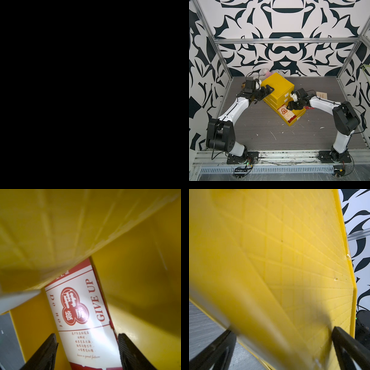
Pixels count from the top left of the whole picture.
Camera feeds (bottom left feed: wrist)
**Question:** For alignment with the postcard at (83,314), is a left correction of the hand required? Answer yes or no.
**Answer:** yes

**Question:** How far in front of the tool tip does the postcard at (83,314) sit along the gripper's pointing direction, ignoring sideways offset? I need it in mm.
**Answer:** Approx. 52 millimetres.

